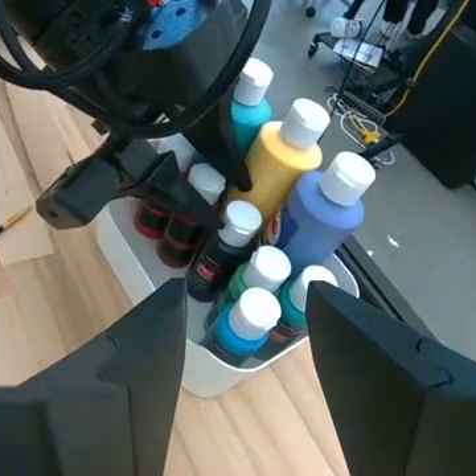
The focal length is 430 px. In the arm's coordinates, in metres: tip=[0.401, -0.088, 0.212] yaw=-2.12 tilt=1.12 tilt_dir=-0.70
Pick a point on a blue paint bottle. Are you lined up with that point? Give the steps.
Blue paint bottle: at (317, 218)
Going straight down, the gripper lands: below the picture
Error right in the picture ~ 0.081 m
Error up in the picture ~ 0.133 m
Picture right, in the arm's axes = (cos(yaw), sin(yaw)) = (cos(-2.12), sin(-2.12)) = (-0.522, -0.853)
Picture up, in the arm's axes = (-sin(yaw), cos(yaw)) = (0.853, -0.522)
Move = error right * picture right + error up * picture up = 0.081 * (-0.522, -0.853) + 0.133 * (0.853, -0.522) = (0.071, -0.139) m
New position = tip + move = (0.401, -0.088) + (0.071, -0.139) = (0.472, -0.227) m
Length of the move = sqrt(0.071**2 + (-0.139)**2) = 0.156 m
Lined up (within 0.02 m)? 0.156 >= 0.02, so no
